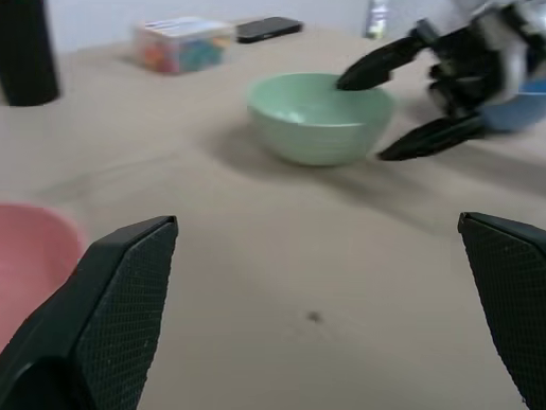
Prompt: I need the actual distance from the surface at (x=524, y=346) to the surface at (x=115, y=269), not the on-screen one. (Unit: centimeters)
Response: About 7 cm

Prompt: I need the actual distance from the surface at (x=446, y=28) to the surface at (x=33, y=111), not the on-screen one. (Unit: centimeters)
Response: About 45 cm

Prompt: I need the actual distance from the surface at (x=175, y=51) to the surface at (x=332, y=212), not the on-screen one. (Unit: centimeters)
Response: About 38 cm

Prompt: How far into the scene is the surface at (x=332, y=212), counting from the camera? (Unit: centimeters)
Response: About 33 cm

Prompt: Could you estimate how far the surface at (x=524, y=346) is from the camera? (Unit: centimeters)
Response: About 8 cm

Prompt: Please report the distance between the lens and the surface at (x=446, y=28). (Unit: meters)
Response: About 0.33 m

